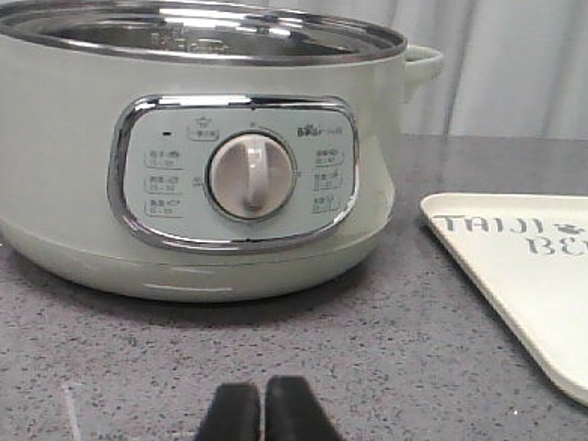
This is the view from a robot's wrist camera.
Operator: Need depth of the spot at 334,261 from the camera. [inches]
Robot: 15.4
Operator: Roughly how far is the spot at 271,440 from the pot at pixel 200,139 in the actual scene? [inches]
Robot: 9.6
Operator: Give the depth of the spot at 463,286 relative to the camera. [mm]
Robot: 450
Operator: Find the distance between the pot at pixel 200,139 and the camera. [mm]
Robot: 329
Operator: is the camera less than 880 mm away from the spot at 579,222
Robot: Yes.
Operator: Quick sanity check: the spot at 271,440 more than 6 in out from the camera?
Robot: No.
